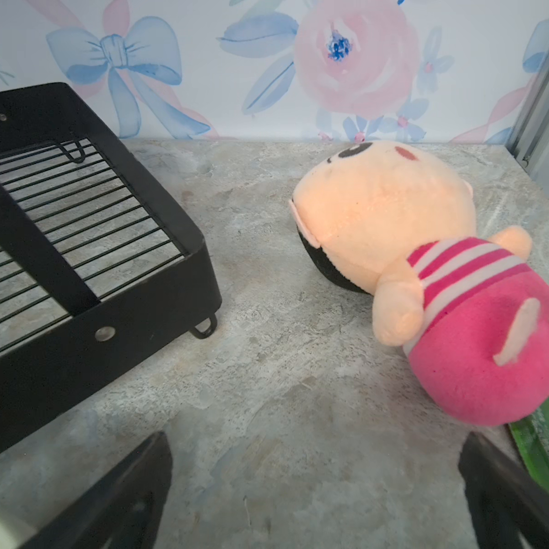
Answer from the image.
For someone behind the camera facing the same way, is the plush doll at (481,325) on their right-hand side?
yes
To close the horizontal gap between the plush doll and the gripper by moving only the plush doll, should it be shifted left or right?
left
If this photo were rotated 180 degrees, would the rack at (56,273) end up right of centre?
yes
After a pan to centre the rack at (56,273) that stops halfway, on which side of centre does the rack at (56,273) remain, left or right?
left
